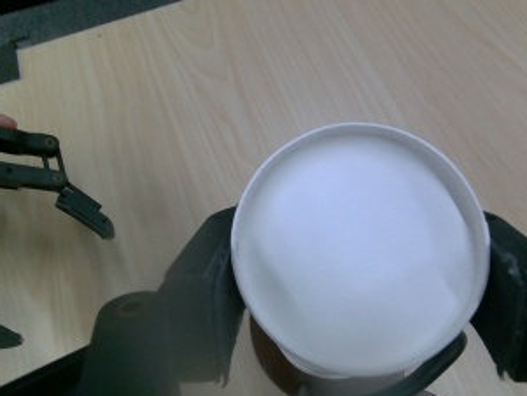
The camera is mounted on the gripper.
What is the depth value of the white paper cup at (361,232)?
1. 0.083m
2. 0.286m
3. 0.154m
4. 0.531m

1. 0.083m

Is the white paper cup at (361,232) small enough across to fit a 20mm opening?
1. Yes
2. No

2. No

